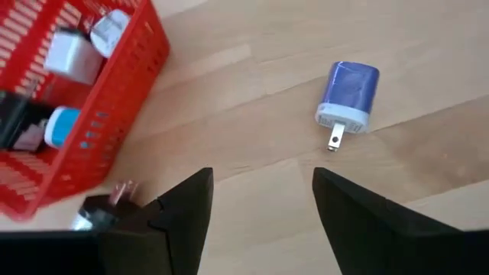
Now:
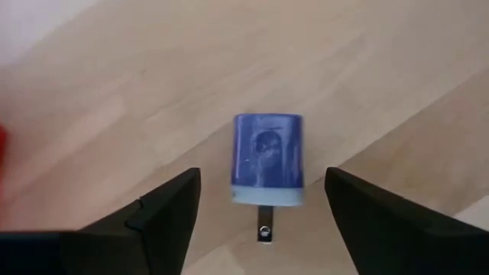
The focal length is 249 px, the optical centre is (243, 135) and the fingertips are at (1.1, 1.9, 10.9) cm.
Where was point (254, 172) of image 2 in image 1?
[340, 96]
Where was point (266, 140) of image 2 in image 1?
[353, 79]
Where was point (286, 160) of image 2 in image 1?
[363, 93]
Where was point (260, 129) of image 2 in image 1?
[351, 71]
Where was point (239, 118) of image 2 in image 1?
[339, 63]
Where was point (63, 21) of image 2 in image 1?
out of view
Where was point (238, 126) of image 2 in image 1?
[336, 67]
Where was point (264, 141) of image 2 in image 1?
[352, 79]
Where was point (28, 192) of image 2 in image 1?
[170, 90]
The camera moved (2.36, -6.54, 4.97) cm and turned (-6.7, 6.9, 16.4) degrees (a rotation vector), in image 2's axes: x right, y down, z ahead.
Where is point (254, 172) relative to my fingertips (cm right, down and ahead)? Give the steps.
Same point in image 1: (340, 96)
Lens distortion: small
Corrected for the turn = (340, 96) rotated by (6.7, -6.9, -16.4) degrees = (291, 46)
Parallax in y = 46 - 172 = -126 px
Pixels from centre = 46 - 135 = -89 px
Depth = (focal length × move down - pixels from centre × move ahead) / parallax = (249 × (-6.54) - (-89) × 4.97) / (-126) = (-1628.46 - (-442.33)) / (-126) = -1186.13 / (-126) = 9.4 cm
Right of the camera = (x - centre x) × depth / focal length = (254 - 243) × 9.4 / 249 = 0.4 cm
Down from the camera = (y - centre y) × depth / focal length = (172 - 135) × 9.4 / 249 = 1.4 cm
Offset = (right, down, depth) - fingertips = (0.4, 1.4, 9.4) - (1.1, 1.9, 10.9) = (-0.7, -0.5, -1.5) cm
Would the fingertips close on that exact spot? yes
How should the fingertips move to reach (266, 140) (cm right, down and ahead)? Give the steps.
Same point in image 1: (353, 79)
Lens distortion: small
Corrected for the turn = (353, 79) rotated by (6.7, -6.9, -16.4) degrees = (299, 26)
Parallax in y = 26 - 140 = -114 px
Pixels from centre = 26 - 135 = -109 px
Depth = (focal length × move down - pixels from centre × move ahead) / parallax = (249 × (-6.54) - (-109) × 4.97) / (-114) = (-1628.46 - (-541.73)) / (-114) = -1086.73 / (-114) = 9.5 cm
Right of the camera = (x - centre x) × depth / focal length = (266 - 243) × 9.5 / 249 = 0.9 cm
Down from the camera = (y - centre y) × depth / focal length = (140 - 135) × 9.5 / 249 = 0.2 cm
Offset = (right, down, depth) - fingertips = (0.9, 0.2, 9.5) - (1.1, 1.9, 10.9) = (-0.2, -1.7, -1.4) cm
Would the fingertips close on that exact spot? no
